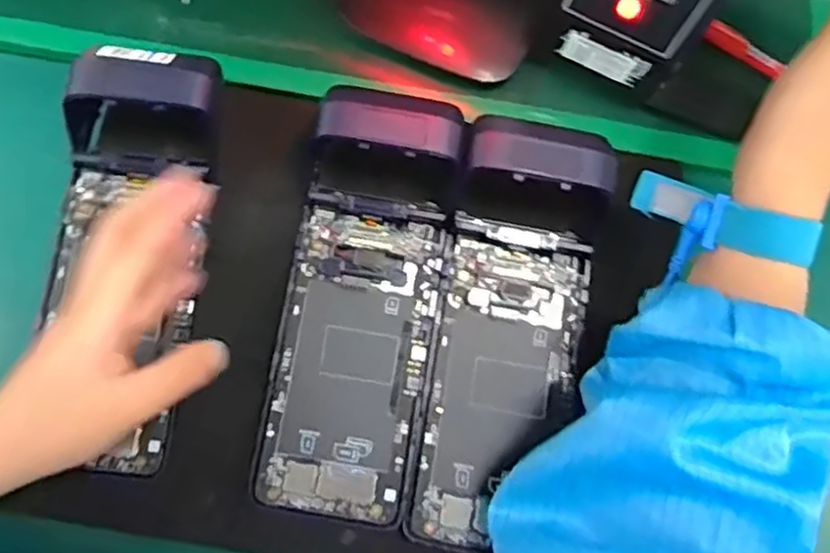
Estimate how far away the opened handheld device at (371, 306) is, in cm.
37.1
